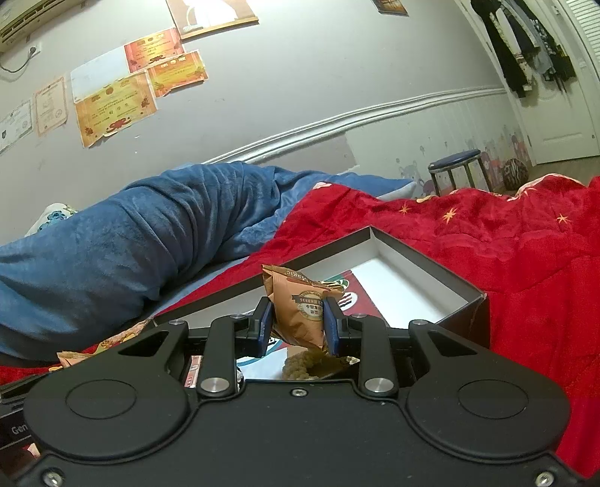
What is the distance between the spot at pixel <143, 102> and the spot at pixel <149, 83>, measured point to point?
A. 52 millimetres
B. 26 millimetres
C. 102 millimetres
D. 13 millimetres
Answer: C
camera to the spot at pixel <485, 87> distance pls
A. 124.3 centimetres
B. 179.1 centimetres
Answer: B
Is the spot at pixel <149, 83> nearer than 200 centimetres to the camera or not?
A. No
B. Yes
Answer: B
